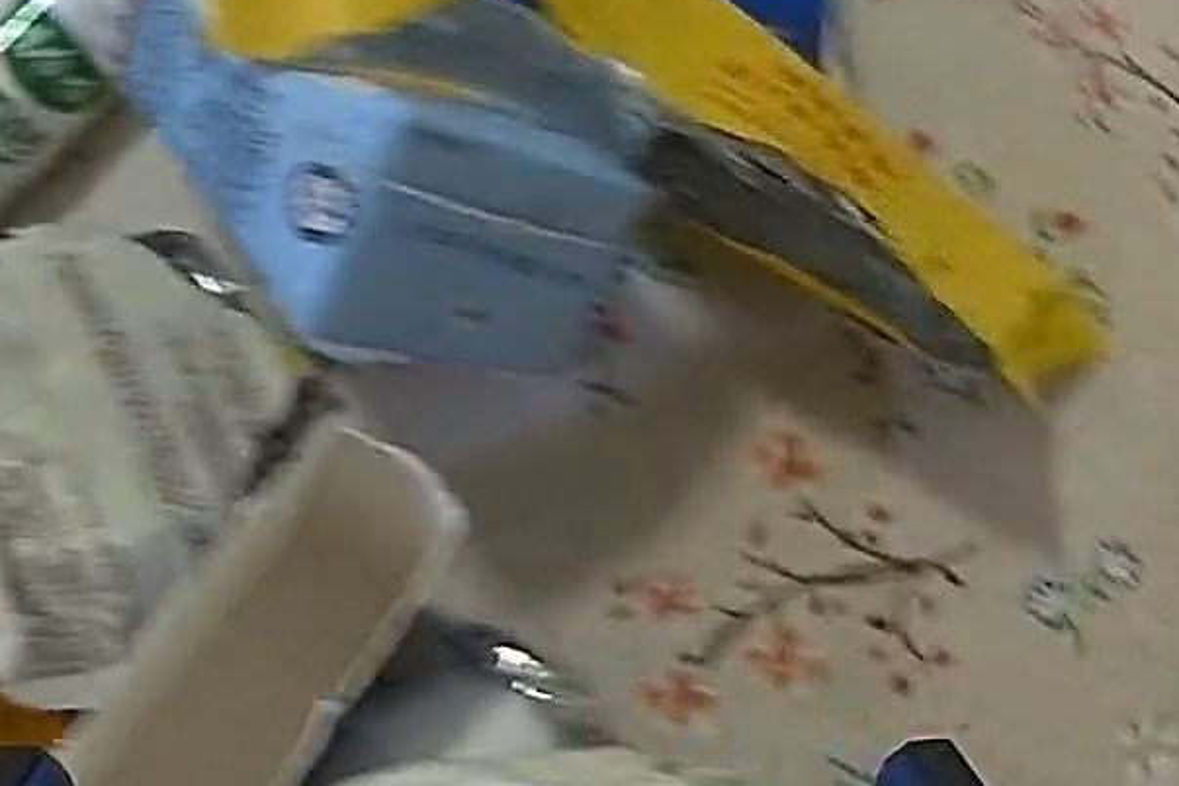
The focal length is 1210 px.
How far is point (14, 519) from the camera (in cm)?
20.2
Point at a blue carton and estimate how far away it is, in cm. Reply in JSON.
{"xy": [409, 225], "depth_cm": 15.7}
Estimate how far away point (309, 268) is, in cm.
15.9
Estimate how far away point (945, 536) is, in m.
0.195
